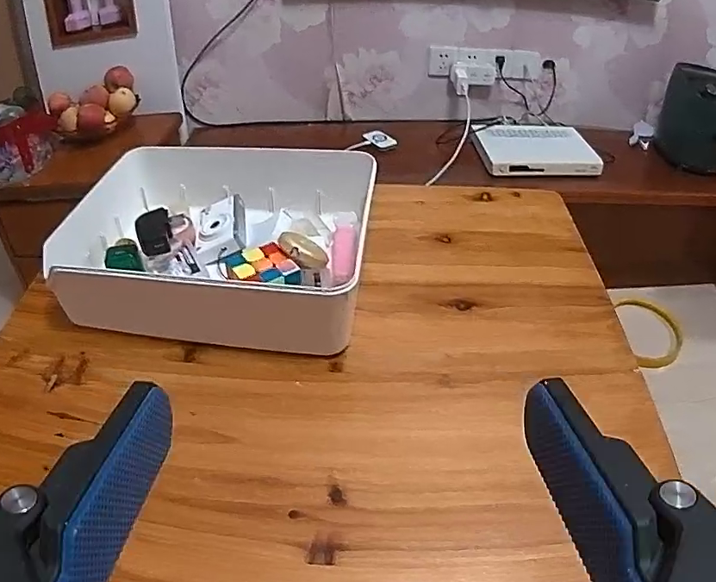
Query: Quick one: depth of point (x=625, y=568)? (in cm) Answer in a sentence.
Result: The depth is 6.8 centimeters.
Query: Quick one: depth of point (x=150, y=268)? (in cm) Answer in a sentence.
Result: The depth is 50.0 centimeters.
Query: Quick one: depth of point (x=191, y=66)? (in cm) Answer in a sentence.
Result: The depth is 138.6 centimeters.
Query: Quick one: depth of point (x=491, y=351)? (in cm) Answer in a sentence.
Result: The depth is 47.1 centimeters.
Query: Quick one: depth of point (x=565, y=185)? (in cm) Answer in a sentence.
Result: The depth is 123.4 centimeters.
Query: Quick one: depth of point (x=275, y=124)? (in cm) Answer in a sentence.
Result: The depth is 151.1 centimeters.
